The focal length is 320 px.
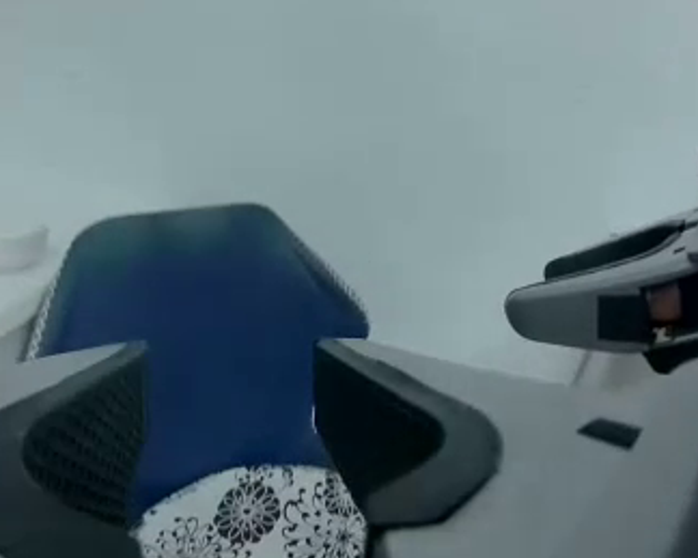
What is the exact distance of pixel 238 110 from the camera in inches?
19.06

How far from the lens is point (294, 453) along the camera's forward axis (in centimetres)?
50.6

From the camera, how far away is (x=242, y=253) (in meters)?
0.405

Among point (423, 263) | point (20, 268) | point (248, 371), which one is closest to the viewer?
point (20, 268)

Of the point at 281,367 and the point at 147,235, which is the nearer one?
the point at 147,235

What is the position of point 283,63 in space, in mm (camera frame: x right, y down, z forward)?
(-92, -359, 462)

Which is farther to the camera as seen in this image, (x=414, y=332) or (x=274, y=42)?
(x=414, y=332)

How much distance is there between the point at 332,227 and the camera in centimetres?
59.3

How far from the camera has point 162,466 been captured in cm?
36.5

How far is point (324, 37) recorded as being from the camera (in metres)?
0.454

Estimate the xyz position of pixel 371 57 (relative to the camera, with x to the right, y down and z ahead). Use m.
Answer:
(0.061, -0.363, 0.479)

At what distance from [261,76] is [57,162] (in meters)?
0.483

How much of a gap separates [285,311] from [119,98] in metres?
0.501

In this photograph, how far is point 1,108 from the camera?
0.381 metres

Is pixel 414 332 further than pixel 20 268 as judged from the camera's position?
Yes

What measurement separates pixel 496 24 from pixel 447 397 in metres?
0.658

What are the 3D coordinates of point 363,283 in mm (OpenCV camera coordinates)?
(26, 8, 645)

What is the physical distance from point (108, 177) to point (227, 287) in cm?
38.6

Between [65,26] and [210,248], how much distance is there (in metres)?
0.594

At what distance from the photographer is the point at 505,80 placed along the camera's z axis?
1.718ft

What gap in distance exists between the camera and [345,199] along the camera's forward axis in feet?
1.888

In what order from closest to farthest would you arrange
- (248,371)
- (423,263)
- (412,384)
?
1. (412,384)
2. (248,371)
3. (423,263)

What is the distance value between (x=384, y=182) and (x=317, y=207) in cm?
12.6
